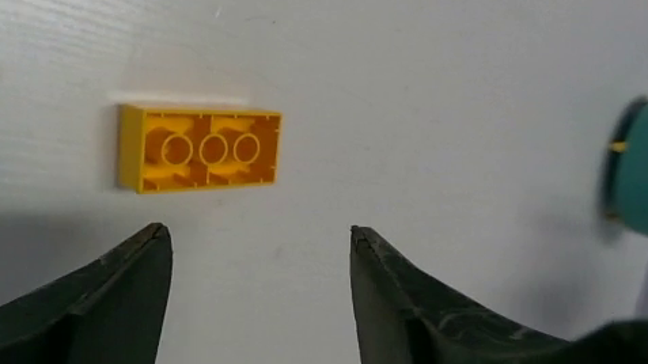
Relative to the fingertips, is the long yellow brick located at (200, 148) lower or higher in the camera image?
Higher.

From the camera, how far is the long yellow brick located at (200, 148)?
8.2 in.

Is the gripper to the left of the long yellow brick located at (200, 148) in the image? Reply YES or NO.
NO.

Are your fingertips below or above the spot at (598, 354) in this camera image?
Above.

